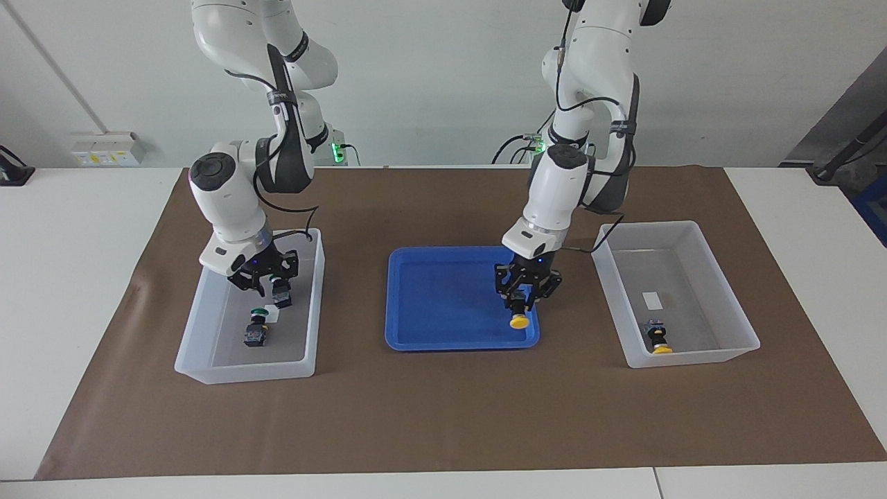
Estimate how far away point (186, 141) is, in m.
1.892
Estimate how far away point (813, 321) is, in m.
0.992
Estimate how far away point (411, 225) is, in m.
1.122
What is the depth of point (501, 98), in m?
1.788
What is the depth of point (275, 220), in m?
1.114
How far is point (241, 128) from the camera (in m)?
1.847
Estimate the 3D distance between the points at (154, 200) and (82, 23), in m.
0.859
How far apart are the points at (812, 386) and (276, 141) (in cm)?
118.4
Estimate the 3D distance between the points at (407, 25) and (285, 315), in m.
1.139
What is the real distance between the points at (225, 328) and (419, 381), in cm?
44.3
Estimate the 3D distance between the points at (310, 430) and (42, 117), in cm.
189.1
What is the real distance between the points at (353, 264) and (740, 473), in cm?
90.2
